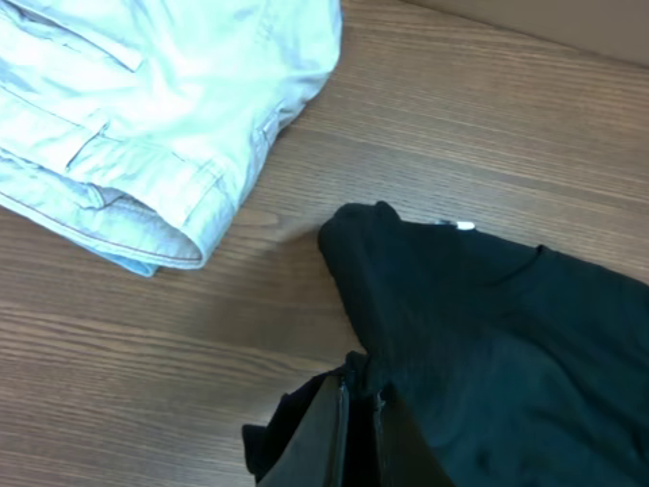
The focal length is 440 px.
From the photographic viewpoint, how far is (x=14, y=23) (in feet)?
1.108

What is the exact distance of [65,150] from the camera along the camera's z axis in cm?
31.5

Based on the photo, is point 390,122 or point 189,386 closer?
point 189,386

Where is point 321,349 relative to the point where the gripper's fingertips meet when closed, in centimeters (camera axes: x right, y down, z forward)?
(-1.0, 6.3, 30.7)

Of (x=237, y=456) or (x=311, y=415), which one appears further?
(x=237, y=456)

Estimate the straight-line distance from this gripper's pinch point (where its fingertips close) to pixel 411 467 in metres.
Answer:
0.037

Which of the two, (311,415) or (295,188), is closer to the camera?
(311,415)

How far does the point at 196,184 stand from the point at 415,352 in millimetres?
235

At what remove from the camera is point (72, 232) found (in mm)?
331

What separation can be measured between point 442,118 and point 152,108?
27.3 cm

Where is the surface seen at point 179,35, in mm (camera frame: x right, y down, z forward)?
(-112, -161, 351)

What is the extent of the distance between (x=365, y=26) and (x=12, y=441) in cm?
49.2

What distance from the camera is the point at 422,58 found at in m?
0.452

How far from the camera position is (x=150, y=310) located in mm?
398

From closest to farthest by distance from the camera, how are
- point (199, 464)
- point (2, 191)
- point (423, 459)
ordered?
1. point (423, 459)
2. point (2, 191)
3. point (199, 464)

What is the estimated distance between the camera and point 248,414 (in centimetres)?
39.0

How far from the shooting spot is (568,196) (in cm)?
44.1

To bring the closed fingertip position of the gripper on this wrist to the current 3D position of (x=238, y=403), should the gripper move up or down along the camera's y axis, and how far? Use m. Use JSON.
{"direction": "down", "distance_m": 0.106}

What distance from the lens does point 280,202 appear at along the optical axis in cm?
42.0

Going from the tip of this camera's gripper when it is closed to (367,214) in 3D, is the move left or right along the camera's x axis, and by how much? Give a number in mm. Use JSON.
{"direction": "right", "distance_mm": 33}

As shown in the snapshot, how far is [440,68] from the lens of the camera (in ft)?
1.484

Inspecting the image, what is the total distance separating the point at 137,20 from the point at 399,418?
375 millimetres

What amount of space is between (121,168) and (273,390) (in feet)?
0.727

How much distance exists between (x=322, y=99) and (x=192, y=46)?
5.22 inches

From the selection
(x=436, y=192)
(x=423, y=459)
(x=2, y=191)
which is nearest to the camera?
(x=423, y=459)

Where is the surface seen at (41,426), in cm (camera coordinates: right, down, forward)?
(-23.1, 15.0, 37.9)

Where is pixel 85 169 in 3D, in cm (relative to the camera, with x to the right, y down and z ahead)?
(-15.8, -4.9, 30.7)
